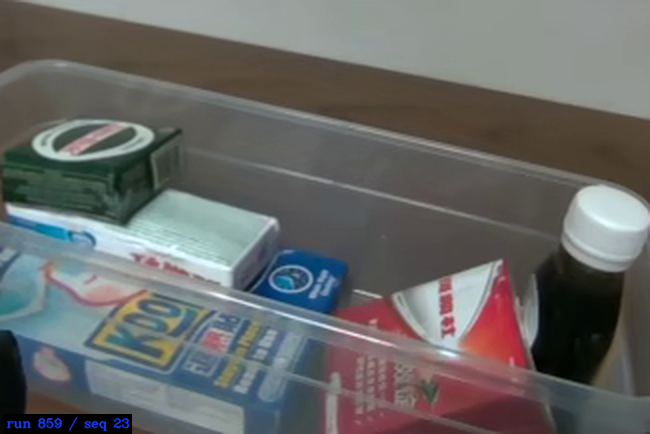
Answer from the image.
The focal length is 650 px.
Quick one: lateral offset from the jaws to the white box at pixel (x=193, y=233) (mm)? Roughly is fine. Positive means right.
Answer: -70
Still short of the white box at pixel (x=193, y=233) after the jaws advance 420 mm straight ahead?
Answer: no
